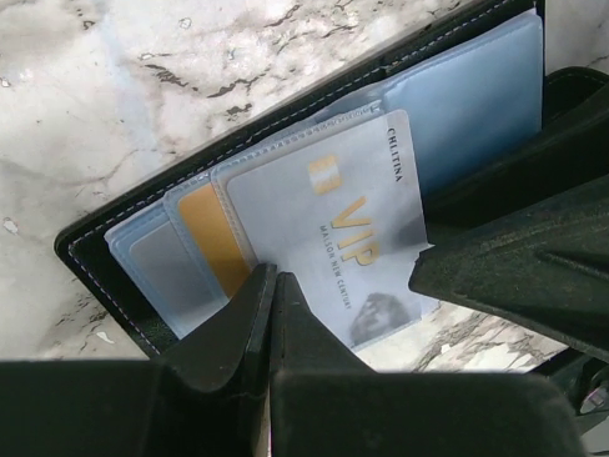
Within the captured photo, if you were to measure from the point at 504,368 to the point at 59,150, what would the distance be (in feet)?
0.888

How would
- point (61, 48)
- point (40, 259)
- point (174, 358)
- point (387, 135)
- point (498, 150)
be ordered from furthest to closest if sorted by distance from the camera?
1. point (498, 150)
2. point (387, 135)
3. point (40, 259)
4. point (61, 48)
5. point (174, 358)

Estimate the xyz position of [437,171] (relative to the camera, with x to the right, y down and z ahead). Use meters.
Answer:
(0.044, -0.019, 0.163)

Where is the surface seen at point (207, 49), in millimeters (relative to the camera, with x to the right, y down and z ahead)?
(-23, -43, 117)

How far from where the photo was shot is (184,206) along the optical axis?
130 mm

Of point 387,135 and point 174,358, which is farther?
point 387,135

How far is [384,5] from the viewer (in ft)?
0.436

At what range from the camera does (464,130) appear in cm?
15.9

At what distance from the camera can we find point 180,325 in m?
0.147

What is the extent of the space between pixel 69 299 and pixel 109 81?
0.205ft

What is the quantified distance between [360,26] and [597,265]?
0.090 metres

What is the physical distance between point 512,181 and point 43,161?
0.448 feet

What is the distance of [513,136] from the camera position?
0.168 metres

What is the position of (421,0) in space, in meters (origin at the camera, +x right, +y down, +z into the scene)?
(0.033, -0.064, 0.137)

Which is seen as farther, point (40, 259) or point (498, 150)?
point (498, 150)

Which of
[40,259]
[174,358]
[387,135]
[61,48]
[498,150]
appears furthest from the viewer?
[498,150]

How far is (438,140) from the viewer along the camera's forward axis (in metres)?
0.157

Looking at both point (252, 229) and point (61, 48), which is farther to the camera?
point (252, 229)

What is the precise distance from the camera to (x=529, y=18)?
0.149 metres

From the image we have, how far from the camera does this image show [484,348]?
0.871 feet

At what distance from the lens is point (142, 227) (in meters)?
0.128

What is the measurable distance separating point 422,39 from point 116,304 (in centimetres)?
11.7

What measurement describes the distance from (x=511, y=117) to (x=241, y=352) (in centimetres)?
12.7
